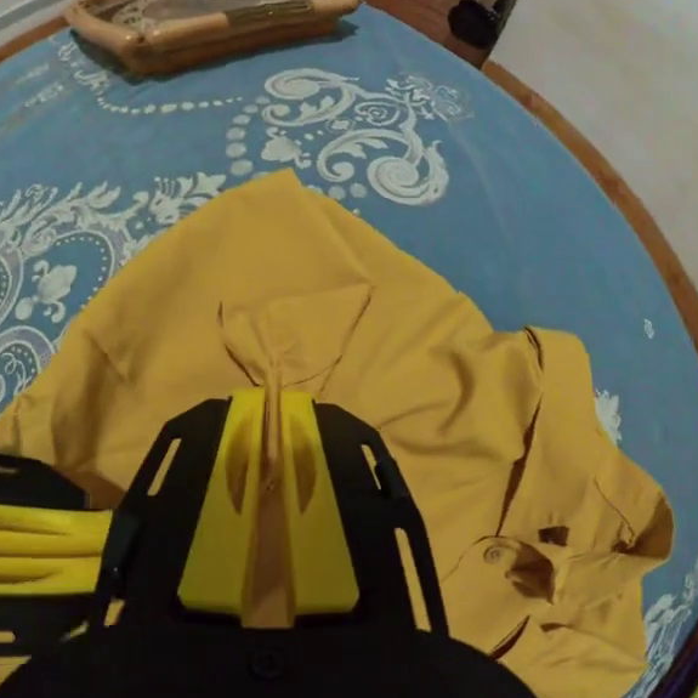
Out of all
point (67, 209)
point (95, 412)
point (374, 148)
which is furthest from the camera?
point (374, 148)

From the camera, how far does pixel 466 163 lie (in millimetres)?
438

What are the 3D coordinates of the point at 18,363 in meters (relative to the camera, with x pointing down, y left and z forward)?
(0.001, 0.308, 0.221)

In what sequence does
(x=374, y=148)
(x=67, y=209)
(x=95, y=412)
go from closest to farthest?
(x=95, y=412), (x=67, y=209), (x=374, y=148)

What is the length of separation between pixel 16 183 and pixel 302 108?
0.396 m

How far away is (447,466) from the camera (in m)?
0.274

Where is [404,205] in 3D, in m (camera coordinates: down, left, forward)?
(-0.163, -0.068, 0.380)

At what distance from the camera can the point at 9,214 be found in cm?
26.3

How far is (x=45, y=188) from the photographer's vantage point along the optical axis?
0.286 m

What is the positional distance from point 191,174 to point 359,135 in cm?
21.9

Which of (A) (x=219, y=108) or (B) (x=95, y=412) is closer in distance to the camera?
(B) (x=95, y=412)

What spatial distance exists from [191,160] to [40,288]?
220 mm

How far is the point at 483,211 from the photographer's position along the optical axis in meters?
0.410

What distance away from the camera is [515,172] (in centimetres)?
46.2

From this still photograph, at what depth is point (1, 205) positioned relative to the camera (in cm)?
26.4

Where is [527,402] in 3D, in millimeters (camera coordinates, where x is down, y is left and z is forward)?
(40, -154, 274)

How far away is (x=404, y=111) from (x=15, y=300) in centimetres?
56.1

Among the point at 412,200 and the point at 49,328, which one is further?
the point at 412,200

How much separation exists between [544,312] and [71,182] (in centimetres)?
58.2

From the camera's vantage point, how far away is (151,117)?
13.96 inches

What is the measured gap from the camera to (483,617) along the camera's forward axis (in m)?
0.244

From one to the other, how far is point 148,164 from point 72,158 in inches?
4.76

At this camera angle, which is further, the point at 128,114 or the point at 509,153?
the point at 509,153
